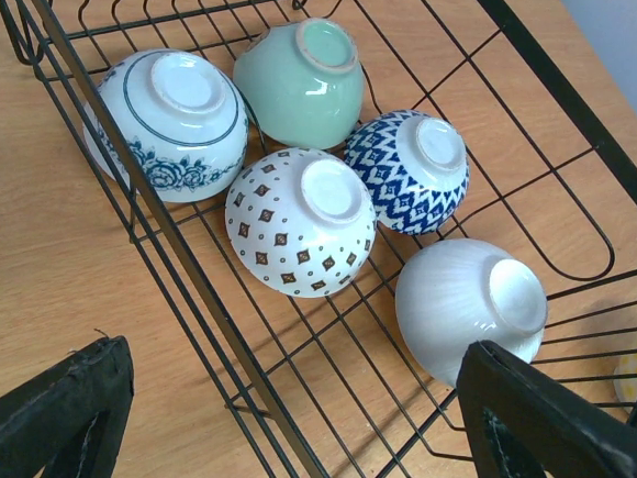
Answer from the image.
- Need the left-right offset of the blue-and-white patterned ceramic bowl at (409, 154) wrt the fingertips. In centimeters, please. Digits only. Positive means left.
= -8.8
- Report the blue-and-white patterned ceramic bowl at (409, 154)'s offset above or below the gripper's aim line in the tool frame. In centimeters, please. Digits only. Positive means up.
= -3.6
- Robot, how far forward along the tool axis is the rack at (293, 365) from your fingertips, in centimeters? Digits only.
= 15.3
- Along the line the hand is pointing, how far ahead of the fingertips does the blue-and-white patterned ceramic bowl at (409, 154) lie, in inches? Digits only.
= 10.0
